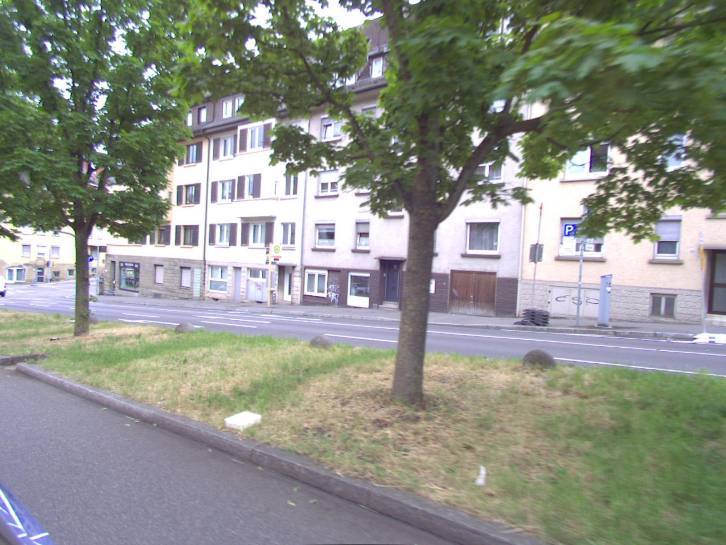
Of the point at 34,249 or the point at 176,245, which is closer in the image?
the point at 176,245

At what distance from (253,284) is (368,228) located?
9.63 metres

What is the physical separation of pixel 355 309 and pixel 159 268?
20.8 m

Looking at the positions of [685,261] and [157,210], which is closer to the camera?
[157,210]

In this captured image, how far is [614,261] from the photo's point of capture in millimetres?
16568

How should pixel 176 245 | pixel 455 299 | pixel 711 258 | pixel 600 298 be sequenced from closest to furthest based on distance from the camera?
pixel 711 258 → pixel 600 298 → pixel 455 299 → pixel 176 245

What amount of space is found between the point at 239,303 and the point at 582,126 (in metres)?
29.2

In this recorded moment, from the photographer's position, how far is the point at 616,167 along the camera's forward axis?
519cm

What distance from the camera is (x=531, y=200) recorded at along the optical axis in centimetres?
430

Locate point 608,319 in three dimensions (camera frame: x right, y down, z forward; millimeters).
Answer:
(7904, 1479, 14613)

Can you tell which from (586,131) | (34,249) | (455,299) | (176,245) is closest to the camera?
(586,131)

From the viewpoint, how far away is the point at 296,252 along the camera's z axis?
2681cm

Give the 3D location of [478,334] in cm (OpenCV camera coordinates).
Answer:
(337, 177, 1322)

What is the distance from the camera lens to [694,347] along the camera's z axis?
10.8 m

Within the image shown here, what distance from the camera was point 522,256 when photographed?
18528 mm

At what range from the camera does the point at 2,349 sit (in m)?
8.70

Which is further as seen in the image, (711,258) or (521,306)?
(521,306)

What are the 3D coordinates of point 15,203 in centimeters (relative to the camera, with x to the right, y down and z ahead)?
(-1229, -236, 1594)

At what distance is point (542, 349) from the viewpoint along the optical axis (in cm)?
1005

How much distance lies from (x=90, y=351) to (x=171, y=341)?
57.3 inches

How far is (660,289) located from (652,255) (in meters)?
1.17

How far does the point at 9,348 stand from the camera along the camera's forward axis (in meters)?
8.72

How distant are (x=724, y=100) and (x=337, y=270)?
22.5 meters
